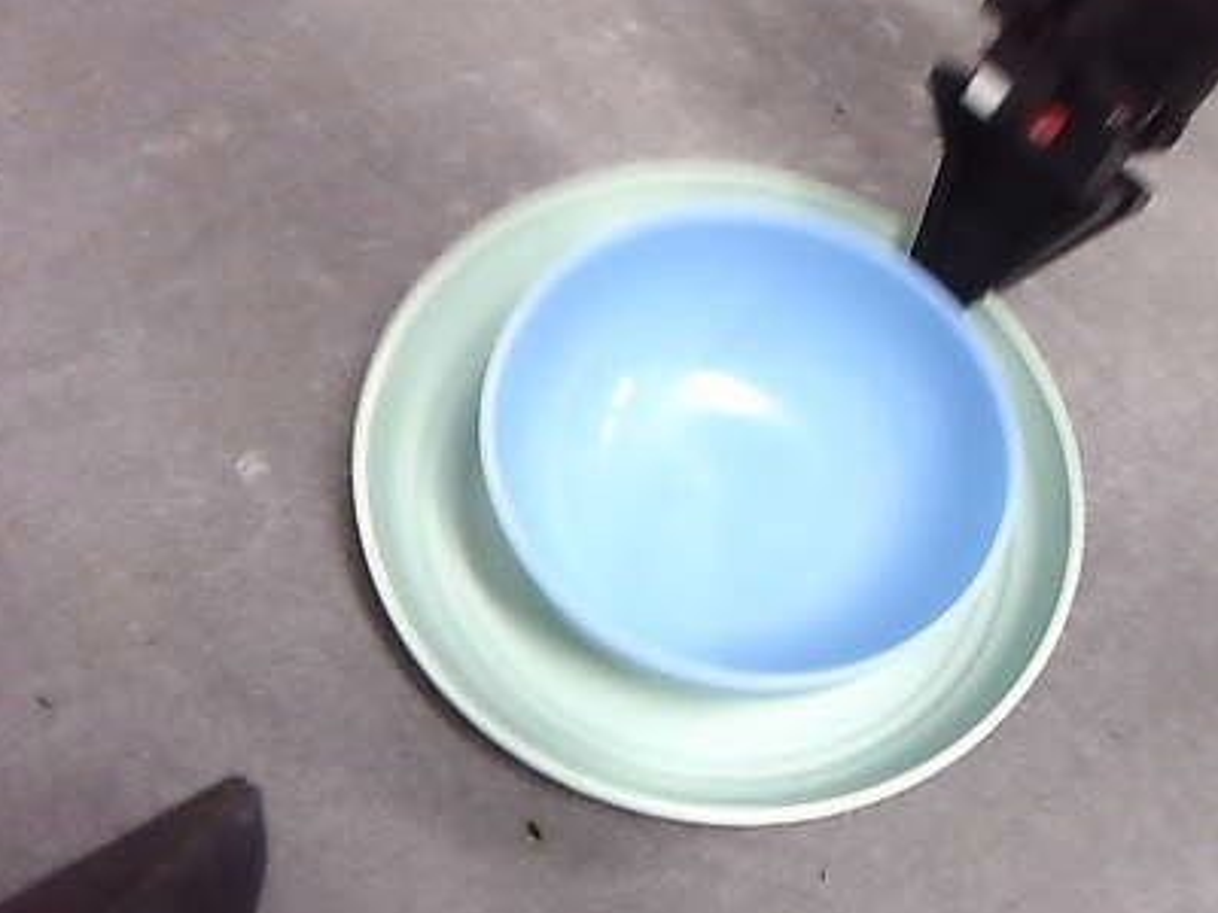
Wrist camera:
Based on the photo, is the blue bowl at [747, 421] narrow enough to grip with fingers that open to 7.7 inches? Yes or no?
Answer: Yes.
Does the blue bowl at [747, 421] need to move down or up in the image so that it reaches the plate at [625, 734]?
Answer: Down.
